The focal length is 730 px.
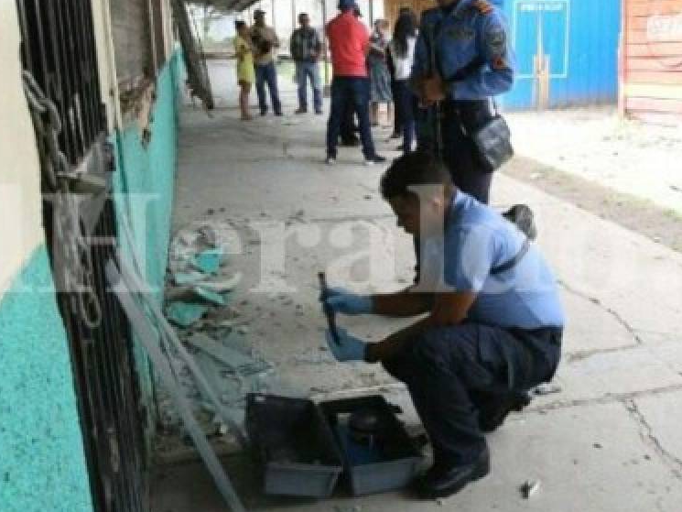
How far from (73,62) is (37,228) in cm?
76

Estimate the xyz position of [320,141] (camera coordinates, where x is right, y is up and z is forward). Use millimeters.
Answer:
(-256, 1498, 9596)

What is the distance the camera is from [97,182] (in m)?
1.48

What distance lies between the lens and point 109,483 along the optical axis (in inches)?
68.7

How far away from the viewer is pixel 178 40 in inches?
564

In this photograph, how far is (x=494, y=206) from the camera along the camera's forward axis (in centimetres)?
618

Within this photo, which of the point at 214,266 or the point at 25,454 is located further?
the point at 214,266

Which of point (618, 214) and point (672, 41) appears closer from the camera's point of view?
point (618, 214)

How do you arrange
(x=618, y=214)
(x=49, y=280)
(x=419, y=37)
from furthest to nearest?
(x=618, y=214), (x=419, y=37), (x=49, y=280)

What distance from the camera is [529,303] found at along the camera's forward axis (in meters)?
2.47

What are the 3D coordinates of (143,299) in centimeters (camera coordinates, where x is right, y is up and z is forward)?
(-59, -13, 223)

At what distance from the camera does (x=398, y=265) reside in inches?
185

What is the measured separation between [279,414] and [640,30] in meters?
11.0

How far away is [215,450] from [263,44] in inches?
365

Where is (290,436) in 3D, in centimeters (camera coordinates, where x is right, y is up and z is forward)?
(-18, -65, 267)

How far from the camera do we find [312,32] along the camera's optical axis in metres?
10.8

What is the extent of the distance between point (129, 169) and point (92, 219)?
1295mm

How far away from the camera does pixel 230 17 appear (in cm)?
4125

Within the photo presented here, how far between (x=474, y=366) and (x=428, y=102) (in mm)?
1732

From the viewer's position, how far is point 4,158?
104 centimetres

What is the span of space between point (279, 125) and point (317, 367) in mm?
8259

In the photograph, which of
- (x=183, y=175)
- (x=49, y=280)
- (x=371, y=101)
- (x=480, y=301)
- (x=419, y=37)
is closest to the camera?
(x=49, y=280)

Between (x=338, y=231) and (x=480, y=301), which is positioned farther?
(x=338, y=231)
